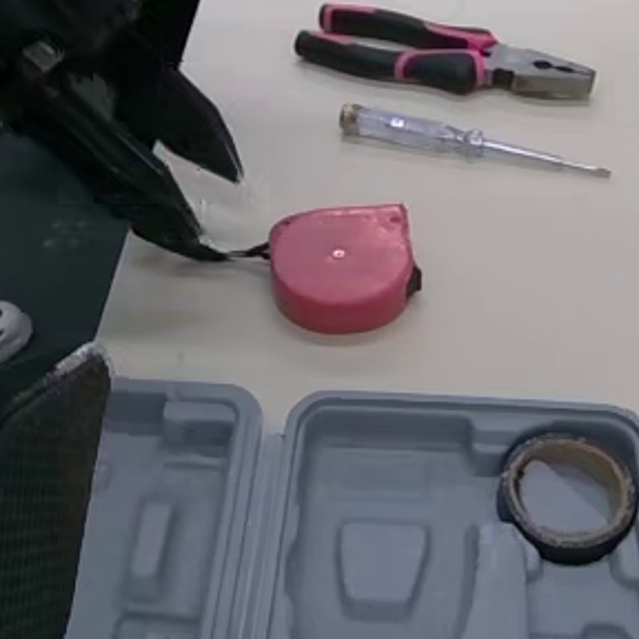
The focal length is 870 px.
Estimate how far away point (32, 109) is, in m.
0.305
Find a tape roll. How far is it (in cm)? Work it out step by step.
Pixel: (571, 549)
Opposite edges: (516, 451), (618, 543)
Size in the image = sqrt((618 - 516)^2 + (543 - 451)^2) = 137 px
Physical size ≈ 4.2 cm
Distance = focal length * physical size / size in the image = 870 * 4.2 / 137 = 26.7 cm
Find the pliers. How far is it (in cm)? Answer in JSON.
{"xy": [462, 61], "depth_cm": 46.0}
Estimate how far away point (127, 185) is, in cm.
32.3
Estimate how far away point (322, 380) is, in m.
0.345
